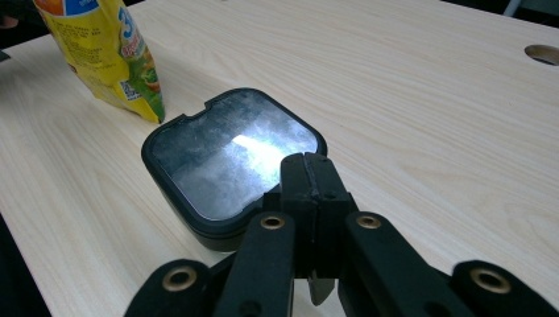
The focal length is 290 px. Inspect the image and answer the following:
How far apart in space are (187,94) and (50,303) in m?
0.21

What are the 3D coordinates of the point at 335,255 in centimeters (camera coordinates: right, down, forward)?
(1.5, 2.7, 7.8)

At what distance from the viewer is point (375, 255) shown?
0.06 meters

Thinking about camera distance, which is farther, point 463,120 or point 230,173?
point 463,120

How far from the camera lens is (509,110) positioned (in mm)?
281

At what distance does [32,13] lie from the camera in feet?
0.94

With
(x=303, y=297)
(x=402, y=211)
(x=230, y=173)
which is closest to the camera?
(x=230, y=173)

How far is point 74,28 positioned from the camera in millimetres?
211

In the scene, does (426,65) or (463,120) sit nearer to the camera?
(463,120)

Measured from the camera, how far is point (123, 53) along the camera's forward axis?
0.23 meters

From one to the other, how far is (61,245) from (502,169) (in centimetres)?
34.4

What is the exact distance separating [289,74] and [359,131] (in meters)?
0.11

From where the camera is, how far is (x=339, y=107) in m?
0.29

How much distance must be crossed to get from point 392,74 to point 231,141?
0.26m

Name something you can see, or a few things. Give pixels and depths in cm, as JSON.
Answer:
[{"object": "lid", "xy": [224, 159], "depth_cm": 13.1}, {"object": "pouch", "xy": [106, 45], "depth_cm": 22.2}]

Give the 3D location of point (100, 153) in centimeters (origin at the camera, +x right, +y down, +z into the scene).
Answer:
(-16.1, -0.4, 25.7)

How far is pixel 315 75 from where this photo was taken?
326 millimetres

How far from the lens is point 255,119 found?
0.482ft
